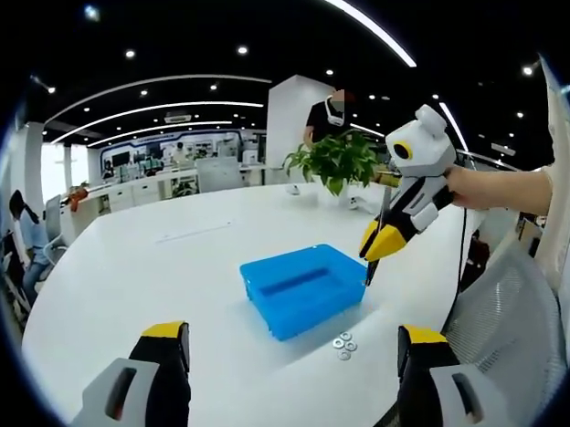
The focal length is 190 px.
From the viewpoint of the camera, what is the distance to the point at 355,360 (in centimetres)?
16.3

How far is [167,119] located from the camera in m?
4.179

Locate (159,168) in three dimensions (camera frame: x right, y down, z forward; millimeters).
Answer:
(-3271, -1253, 4163)

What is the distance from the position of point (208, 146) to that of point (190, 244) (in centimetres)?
497.7

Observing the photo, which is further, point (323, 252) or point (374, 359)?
point (323, 252)

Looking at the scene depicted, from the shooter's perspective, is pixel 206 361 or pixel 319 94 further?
pixel 319 94

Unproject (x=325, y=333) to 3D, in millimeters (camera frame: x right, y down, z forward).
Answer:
(51, 154, 209)

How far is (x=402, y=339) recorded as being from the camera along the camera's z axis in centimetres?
7.7

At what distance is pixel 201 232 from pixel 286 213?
1.002ft

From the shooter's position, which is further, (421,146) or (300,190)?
(300,190)

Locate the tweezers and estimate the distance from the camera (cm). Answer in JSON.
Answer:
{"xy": [368, 272], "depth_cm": 20.1}

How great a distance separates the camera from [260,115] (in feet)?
15.916

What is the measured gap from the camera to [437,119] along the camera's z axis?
5.59 inches

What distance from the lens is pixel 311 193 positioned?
1.016 meters

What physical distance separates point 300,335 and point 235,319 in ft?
0.304

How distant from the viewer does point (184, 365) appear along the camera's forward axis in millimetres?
61

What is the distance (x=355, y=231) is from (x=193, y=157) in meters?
5.042

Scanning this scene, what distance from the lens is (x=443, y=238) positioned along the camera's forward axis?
500 mm
